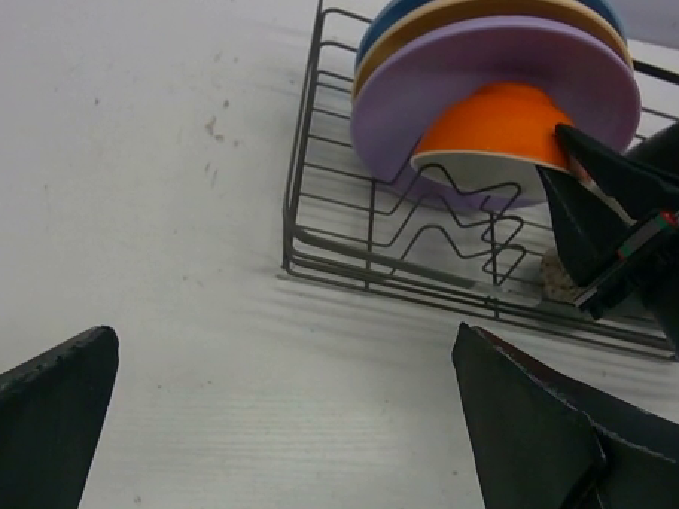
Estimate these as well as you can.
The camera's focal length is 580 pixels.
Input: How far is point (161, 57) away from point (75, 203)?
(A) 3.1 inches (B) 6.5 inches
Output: B
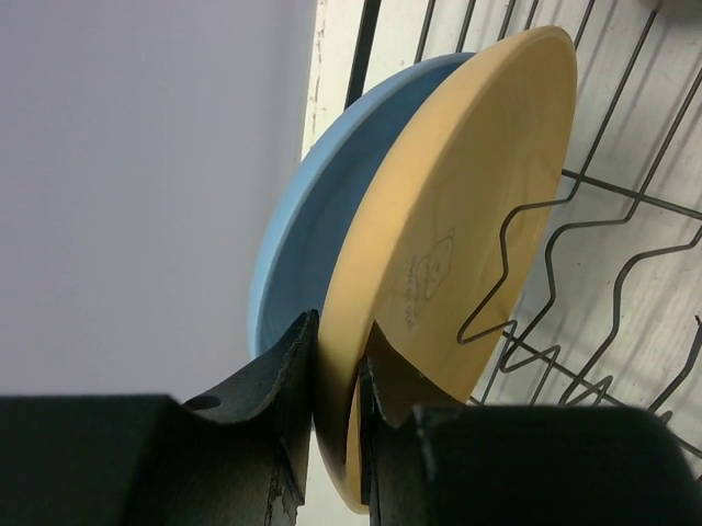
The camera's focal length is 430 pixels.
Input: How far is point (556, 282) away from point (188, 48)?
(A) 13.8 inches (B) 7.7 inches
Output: A
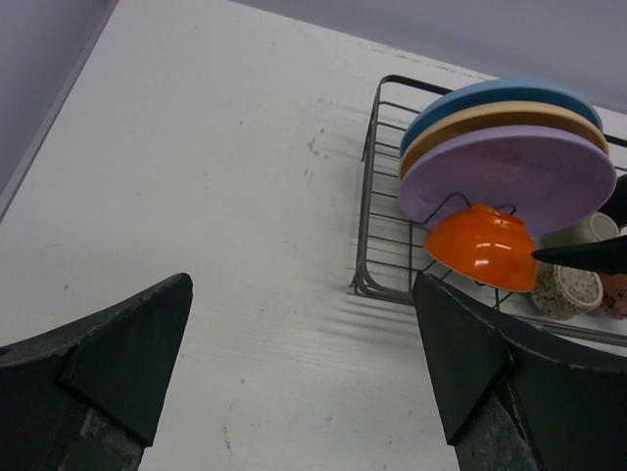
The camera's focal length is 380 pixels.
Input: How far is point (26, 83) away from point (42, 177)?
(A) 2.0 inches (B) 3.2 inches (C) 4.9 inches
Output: C
